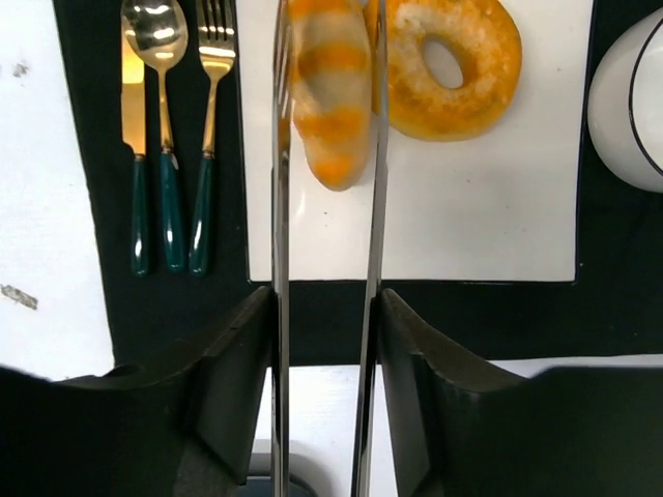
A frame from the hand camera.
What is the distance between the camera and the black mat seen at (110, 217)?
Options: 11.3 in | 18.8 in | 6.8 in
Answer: 11.3 in
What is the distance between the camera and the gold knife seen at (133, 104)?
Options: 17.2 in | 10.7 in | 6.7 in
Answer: 10.7 in
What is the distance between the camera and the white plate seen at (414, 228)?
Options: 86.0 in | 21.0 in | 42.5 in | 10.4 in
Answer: 10.4 in
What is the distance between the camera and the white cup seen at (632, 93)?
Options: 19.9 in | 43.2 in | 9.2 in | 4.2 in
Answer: 9.2 in
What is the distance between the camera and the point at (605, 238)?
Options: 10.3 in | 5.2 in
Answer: 10.3 in
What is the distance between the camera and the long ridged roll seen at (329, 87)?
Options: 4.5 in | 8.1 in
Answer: 8.1 in
